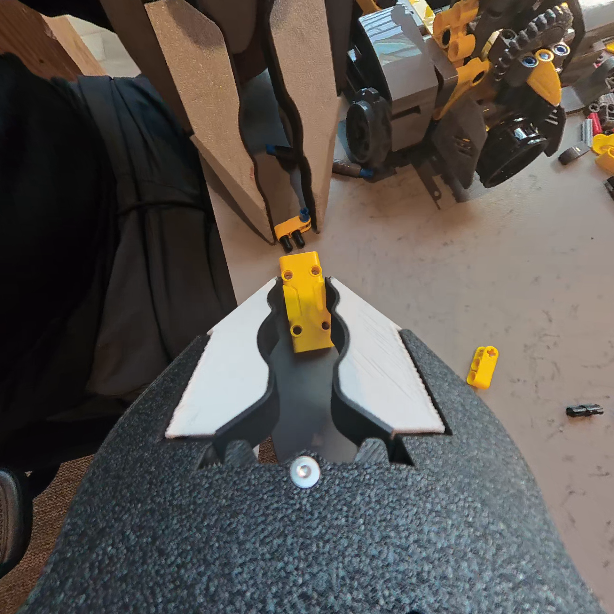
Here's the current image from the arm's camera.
I need the actual distance from the surface at <96, 78> to the surface at <380, 606>, not the on-screen one. ~482mm
I need the actual distance from the surface at <204, 359> to the surface at <64, 329>, not the on-screen one. ~231mm
I need the actual distance from the surface at <605, 524> to the surface at <84, 443>, not the on-screen one. ~493mm
